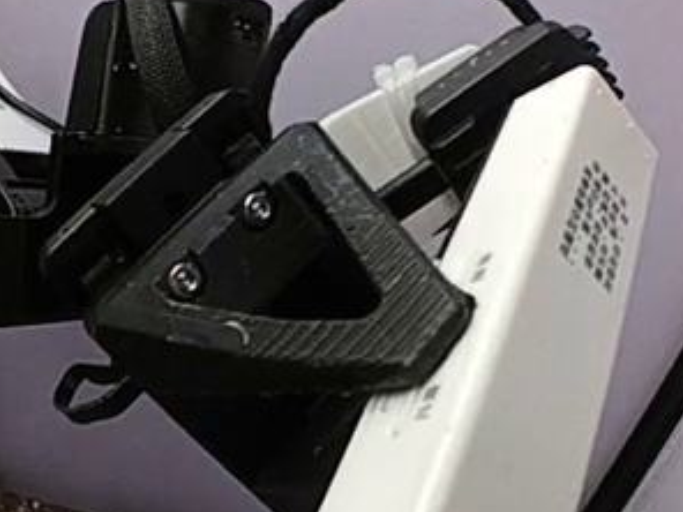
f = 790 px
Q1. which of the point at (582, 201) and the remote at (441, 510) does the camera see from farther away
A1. the point at (582, 201)

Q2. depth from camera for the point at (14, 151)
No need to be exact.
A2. 31 cm

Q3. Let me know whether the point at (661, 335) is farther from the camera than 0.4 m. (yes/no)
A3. yes

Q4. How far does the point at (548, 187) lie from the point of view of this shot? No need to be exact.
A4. 13 cm

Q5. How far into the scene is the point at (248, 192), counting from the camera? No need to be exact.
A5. 16 cm

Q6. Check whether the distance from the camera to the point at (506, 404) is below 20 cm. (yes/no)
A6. yes

